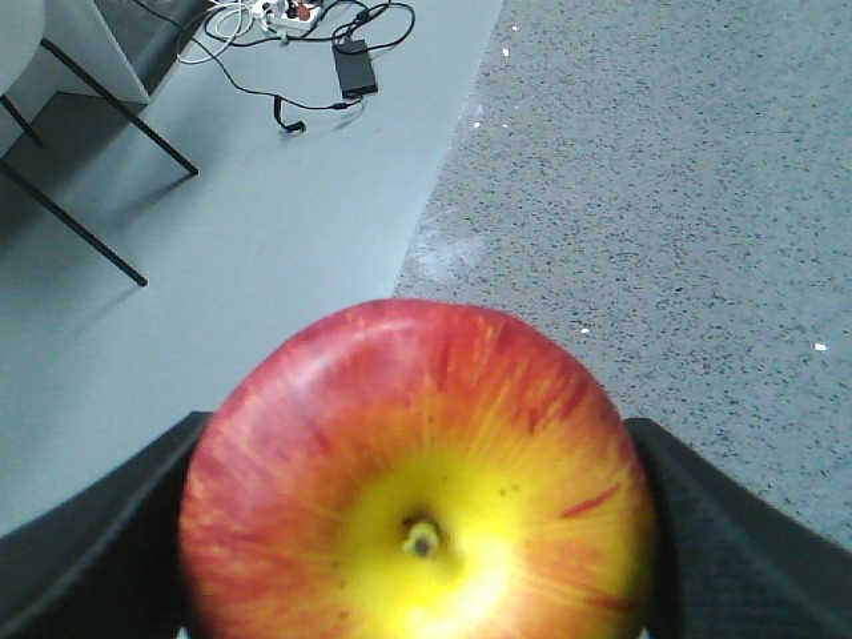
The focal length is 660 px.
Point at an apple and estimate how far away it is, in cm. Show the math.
Pixel: (421, 473)
Edges: (189, 469), (642, 469)
Apparent span = 642 - 189 = 453 px
True span ~ 6.5 cm
Distance = focal length * true span / apparent span = 660 * 6.5 / 453 = 9.5 cm
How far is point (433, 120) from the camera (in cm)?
174.8
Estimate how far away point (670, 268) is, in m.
0.438
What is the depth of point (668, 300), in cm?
42.5
